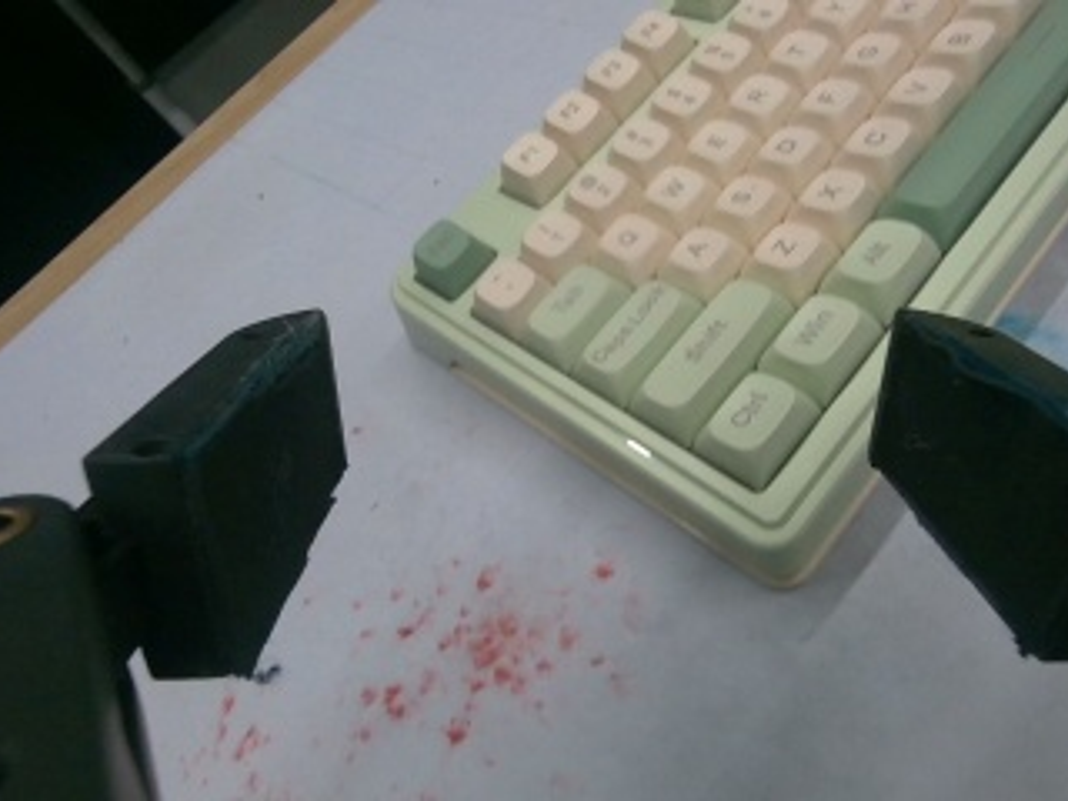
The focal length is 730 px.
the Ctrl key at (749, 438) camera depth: 14.6 centimeters
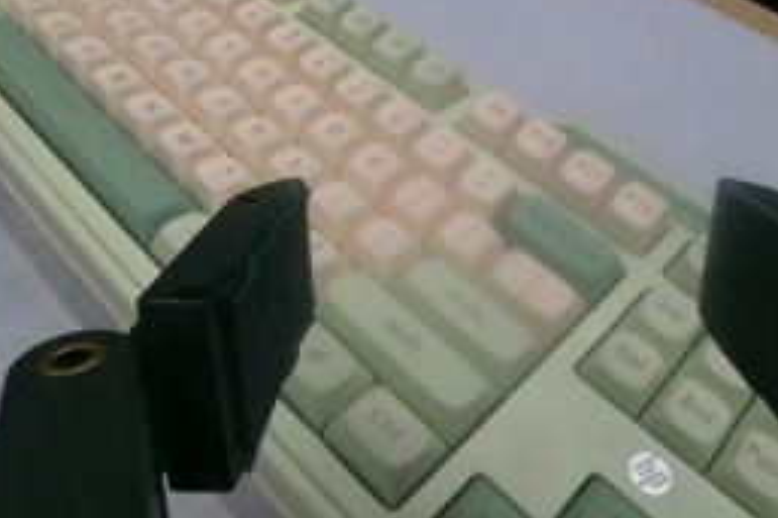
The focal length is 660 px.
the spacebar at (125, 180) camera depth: 18.2 centimeters
